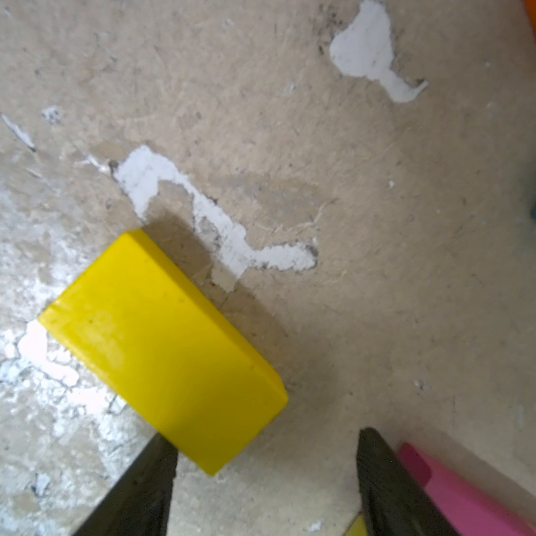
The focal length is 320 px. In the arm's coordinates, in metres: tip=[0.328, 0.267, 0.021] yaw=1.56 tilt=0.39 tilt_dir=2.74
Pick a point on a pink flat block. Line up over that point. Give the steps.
Pink flat block: at (466, 500)
Where the gripper would land: (260, 427)
Gap right in the image ≈ 0.063 m
Gap up in the image ≈ -0.019 m
Image right, in the arm's axes = (cos(yaw), sin(yaw)) = (cos(1.56), sin(1.56)) = (0.011, 1.000)
Image up, in the arm's axes = (-sin(yaw), cos(yaw)) = (-1.000, 0.011)
Move = gap right × image right + gap up × image up = 0.063 × (0.011, 1.000) + (-0.019) × (-1.000, 0.011) = (0.020, 0.063) m
Target = tip + move = (0.328, 0.267) + (0.020, 0.063) = (0.348, 0.330) m
Distance to move = √(0.020² + 0.063²) = 0.066 m
Lined up already (within 0.02 m)? 0.066 ≥ 0.02, so no
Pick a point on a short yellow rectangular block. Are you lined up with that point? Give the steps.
Short yellow rectangular block: at (163, 351)
Where the gripper would land: (260, 427)
Gap right in the image ≈ -0.028 m
Gap up in the image ≈ 0.030 m
Image right, in the arm's axes = (cos(yaw), sin(yaw)) = (cos(1.56), sin(1.56)) = (0.011, 1.000)
Image up, in the arm's axes = (-sin(yaw), cos(yaw)) = (-1.000, 0.011)
Move = gap right × image right + gap up × image up = -0.028 × (0.011, 1.000) + 0.030 × (-1.000, 0.011) = (-0.030, -0.028) m
Target = tip + move = (0.328, 0.267) + (-0.030, -0.028) = (0.298, 0.239) m
Distance to move = √((-0.030)² + (-0.028)²) = 0.041 m
Lined up (within 0.02 m)? 0.041 ≥ 0.02, so no
